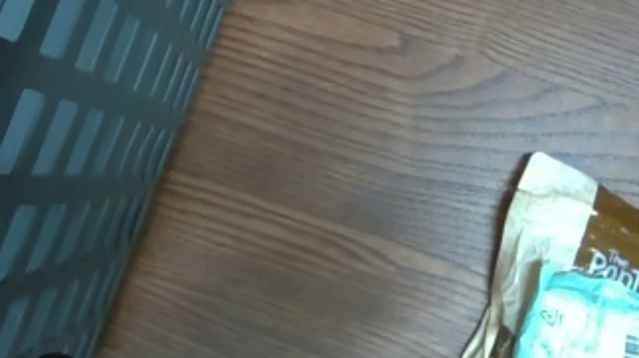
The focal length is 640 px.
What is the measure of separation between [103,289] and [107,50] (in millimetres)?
165

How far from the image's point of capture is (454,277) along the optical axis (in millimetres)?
386

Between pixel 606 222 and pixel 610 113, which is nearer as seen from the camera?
pixel 606 222

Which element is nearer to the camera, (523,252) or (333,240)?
(523,252)

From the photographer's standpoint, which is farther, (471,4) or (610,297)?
(471,4)

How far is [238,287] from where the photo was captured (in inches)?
15.73

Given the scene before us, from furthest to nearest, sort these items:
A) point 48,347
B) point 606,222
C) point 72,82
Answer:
point 606,222 → point 48,347 → point 72,82

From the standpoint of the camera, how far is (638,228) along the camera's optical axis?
0.357 m

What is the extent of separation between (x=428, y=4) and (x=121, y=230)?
0.221 metres

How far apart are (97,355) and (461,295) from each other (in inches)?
8.78

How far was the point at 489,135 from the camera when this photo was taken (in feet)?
1.268

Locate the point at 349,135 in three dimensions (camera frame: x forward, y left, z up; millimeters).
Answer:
(396, -19, 27)

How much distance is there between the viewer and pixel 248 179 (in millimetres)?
401

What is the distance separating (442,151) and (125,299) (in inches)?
8.36

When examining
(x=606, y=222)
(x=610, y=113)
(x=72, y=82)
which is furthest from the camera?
(x=610, y=113)

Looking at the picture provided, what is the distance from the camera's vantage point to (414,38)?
39.3 centimetres

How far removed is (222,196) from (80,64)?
18.4 centimetres

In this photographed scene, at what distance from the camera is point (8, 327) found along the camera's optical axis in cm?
25.2

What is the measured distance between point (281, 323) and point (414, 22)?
0.201 meters

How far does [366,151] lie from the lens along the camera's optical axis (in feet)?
1.293

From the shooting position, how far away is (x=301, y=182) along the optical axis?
398mm

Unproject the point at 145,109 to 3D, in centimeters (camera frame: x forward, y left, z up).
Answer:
(31.4, 8.1, 3.3)

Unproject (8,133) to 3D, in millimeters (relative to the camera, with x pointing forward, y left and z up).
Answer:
(200, 91, 14)
